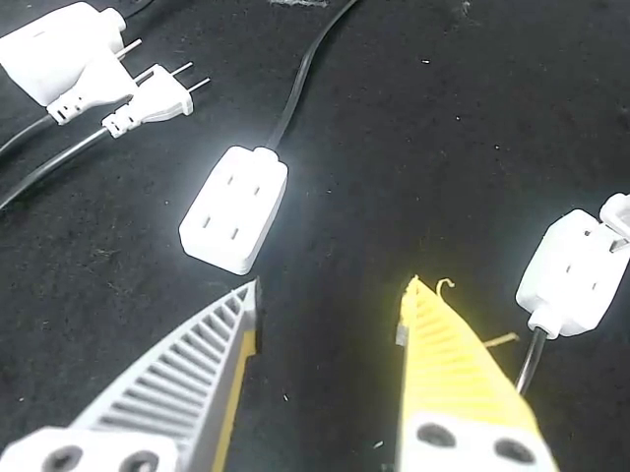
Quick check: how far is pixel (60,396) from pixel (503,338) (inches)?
6.8 inches.

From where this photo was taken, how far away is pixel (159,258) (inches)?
7.3 inches.

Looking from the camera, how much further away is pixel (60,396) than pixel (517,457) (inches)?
3.5 inches.

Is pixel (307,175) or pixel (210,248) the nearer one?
Pixel (210,248).

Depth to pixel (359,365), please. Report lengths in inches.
7.0 inches.

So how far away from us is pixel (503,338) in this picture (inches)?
7.4 inches.

